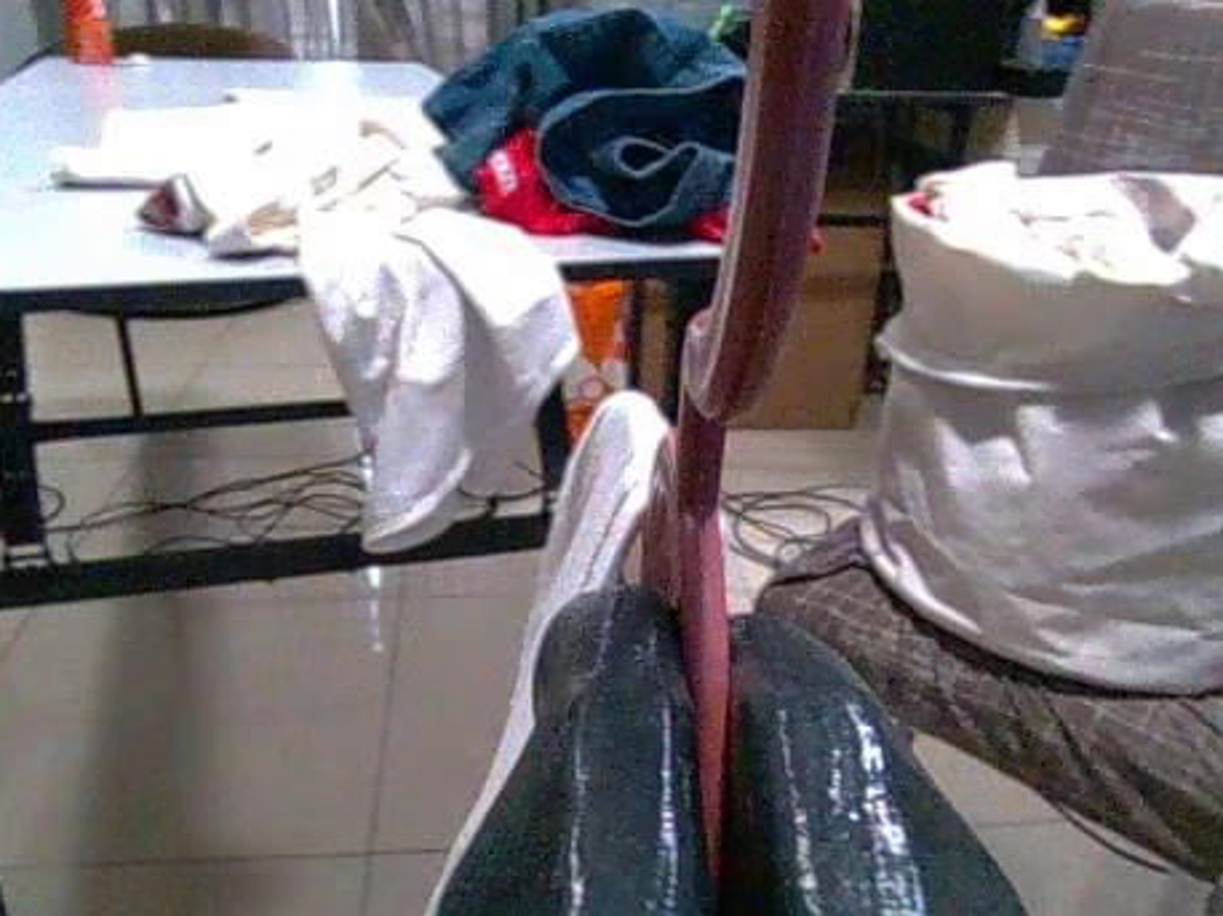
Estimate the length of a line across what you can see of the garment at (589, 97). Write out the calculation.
Real size ≈ 14.9 cm
Edge pixels: (564, 202), (611, 10)
Size in the image = √((611 - 564)² + (202 - 10)²) = 198 px
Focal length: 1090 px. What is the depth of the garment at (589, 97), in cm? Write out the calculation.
Distance from the camera = focal length × real size / size in the image = 1090 × 14.9 / 198 = 82.0 cm
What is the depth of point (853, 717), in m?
0.073
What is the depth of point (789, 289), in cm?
6.4
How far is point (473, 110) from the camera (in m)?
0.877
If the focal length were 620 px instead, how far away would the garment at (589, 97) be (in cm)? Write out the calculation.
Distance from the camera = focal length × real size / size in the image = 620 × 14.9 / 198 = 46.7 cm
